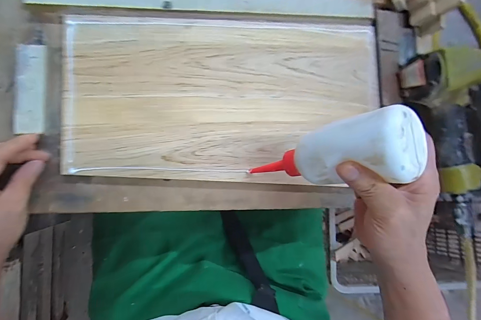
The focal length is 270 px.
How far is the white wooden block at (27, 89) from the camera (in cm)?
31.2
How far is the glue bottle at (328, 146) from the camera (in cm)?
26.5
